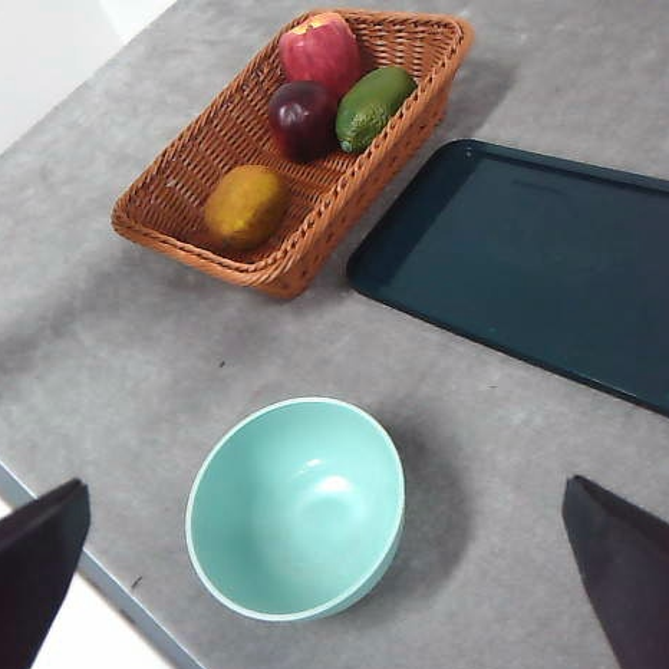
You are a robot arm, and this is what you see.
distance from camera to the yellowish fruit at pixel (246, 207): 19.3 inches.
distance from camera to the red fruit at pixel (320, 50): 21.3 inches.
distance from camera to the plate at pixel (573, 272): 16.6 inches.
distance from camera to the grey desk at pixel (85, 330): 21.4 inches.
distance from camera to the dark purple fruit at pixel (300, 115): 20.3 inches.
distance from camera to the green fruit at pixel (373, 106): 19.6 inches.
